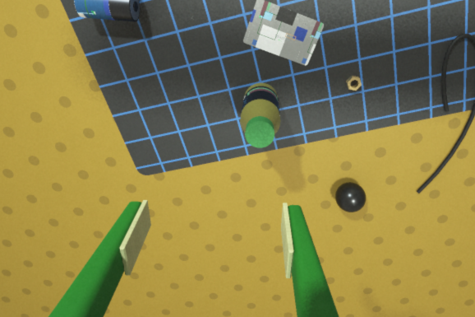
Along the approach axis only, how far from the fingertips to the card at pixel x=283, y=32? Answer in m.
0.30 metres
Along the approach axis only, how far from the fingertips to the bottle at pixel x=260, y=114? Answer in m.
0.20 metres
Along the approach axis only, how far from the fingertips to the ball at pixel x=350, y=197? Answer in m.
0.25 metres
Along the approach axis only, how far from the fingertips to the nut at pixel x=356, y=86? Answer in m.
0.29 metres
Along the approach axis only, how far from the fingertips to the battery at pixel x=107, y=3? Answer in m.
0.27 metres
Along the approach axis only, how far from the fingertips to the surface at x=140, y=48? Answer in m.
0.30 metres
